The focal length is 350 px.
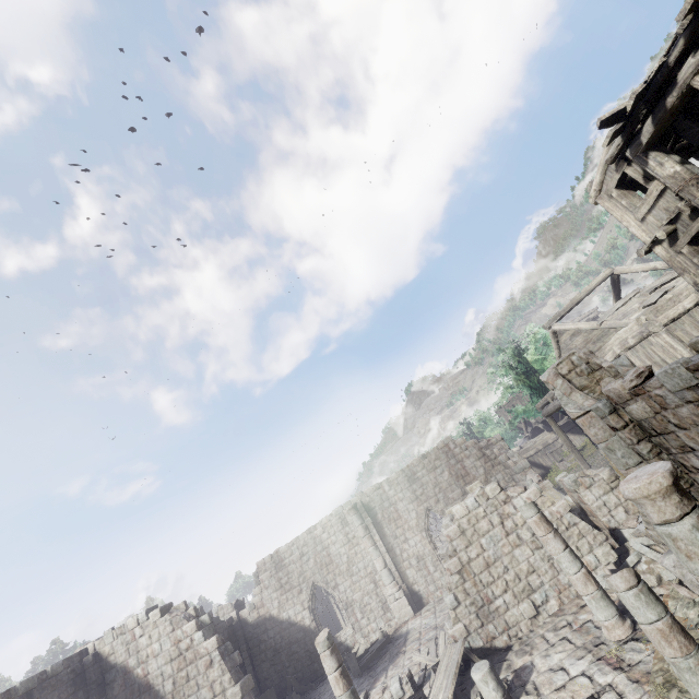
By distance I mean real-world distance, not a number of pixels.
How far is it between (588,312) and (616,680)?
122 ft

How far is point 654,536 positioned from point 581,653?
3642mm

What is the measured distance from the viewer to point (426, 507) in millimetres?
21516

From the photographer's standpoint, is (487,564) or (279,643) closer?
(487,564)

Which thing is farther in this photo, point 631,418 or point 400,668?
point 400,668

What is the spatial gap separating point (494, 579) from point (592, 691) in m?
4.25

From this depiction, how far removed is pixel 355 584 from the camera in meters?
20.9

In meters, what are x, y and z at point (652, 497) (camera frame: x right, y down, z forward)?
(3.20, 1.56, 3.69)

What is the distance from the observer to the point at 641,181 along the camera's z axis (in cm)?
1092

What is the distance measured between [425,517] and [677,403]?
17.9m

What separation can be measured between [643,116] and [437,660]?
17.6 metres

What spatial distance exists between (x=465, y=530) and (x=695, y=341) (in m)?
9.45

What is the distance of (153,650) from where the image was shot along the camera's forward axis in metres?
13.2

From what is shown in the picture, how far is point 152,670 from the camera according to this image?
12.9 metres

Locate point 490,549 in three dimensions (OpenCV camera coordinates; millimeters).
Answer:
(4885, 6922, 12070)

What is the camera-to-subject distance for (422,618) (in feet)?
59.4

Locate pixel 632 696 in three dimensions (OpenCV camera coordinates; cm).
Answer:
(557, 681, 686)

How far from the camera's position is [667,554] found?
339 inches

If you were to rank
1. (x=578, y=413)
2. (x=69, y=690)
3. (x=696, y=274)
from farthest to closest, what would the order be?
(x=69, y=690) → (x=696, y=274) → (x=578, y=413)

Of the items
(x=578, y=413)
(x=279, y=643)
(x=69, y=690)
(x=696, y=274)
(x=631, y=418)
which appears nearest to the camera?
(x=631, y=418)

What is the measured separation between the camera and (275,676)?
787 inches

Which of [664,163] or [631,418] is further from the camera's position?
[664,163]

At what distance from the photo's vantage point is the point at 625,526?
11094 millimetres
